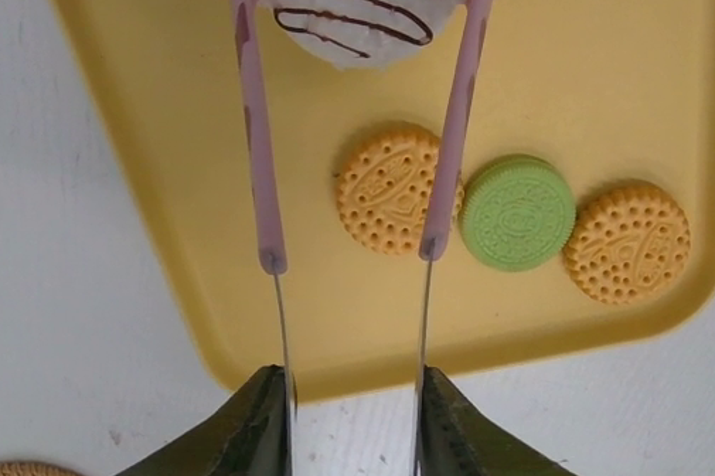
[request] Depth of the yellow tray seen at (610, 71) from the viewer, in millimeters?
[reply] 222 mm
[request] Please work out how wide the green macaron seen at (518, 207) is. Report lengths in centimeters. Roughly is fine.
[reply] 4 cm
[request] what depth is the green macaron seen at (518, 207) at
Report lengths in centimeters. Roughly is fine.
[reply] 24 cm
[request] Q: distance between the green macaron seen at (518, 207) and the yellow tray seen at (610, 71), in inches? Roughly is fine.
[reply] 2 in
